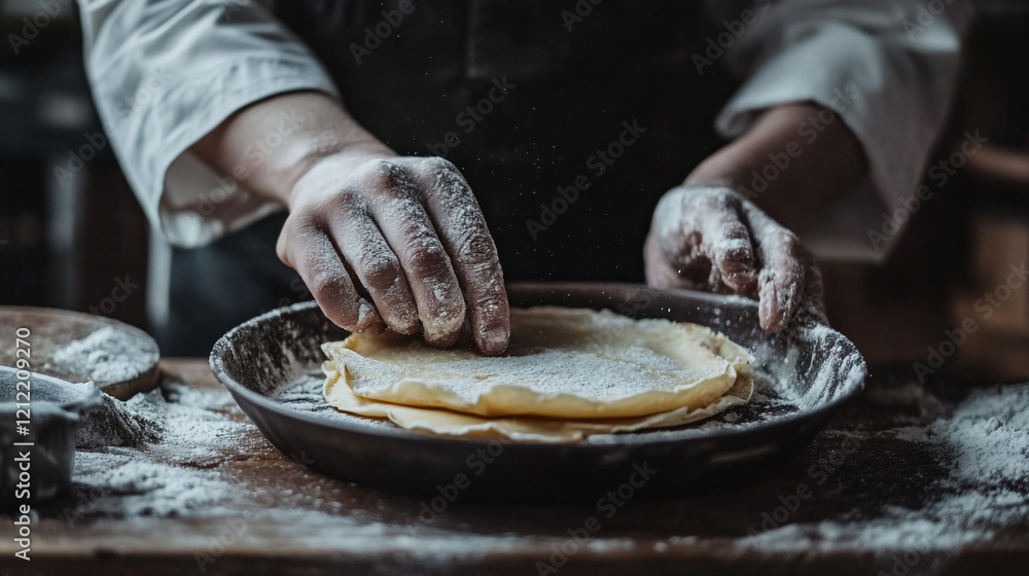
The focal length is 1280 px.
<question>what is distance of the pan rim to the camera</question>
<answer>Approx. 56.8 cm</answer>
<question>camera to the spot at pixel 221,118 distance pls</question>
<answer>Approx. 85.1 cm</answer>
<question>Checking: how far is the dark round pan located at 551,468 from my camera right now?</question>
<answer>Approx. 57.6 cm</answer>
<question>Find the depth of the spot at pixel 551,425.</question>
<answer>Approx. 62.5 cm</answer>
